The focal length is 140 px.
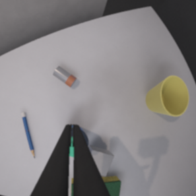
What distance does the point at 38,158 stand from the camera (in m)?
0.291

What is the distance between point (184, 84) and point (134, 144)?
0.186 metres

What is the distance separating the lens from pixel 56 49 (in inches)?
12.93

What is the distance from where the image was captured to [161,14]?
1.577ft

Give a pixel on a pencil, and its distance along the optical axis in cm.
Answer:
[27,133], 28.4 cm

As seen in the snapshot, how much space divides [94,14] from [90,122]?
26.46 inches

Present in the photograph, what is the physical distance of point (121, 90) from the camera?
0.347 m

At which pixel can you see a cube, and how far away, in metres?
(101, 158), 0.271 metres

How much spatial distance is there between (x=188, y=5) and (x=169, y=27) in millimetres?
145

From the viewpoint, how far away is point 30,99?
0.993 feet

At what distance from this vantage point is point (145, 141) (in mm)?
345

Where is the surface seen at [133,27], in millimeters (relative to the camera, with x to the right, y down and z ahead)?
(114, -205, 380)

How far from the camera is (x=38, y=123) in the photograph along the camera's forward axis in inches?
11.82

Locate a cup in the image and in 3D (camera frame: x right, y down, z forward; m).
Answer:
[170, 97], at (0.192, 0.002, 0.341)

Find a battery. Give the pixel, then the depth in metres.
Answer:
[65, 76], 0.299 metres

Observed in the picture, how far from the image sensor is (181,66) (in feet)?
1.307

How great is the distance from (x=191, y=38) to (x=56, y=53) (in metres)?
0.481

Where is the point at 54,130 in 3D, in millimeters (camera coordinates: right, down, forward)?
(-97, 75, 306)
